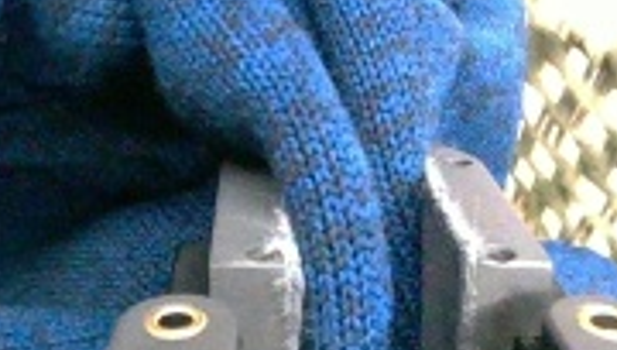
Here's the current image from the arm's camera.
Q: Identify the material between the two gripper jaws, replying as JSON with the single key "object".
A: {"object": "blue knitted fabric"}
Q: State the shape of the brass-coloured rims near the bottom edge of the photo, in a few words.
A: Round, like rings
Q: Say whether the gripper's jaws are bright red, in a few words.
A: No, they're grey.
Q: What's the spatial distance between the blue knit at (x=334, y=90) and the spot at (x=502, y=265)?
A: 2.8 centimeters
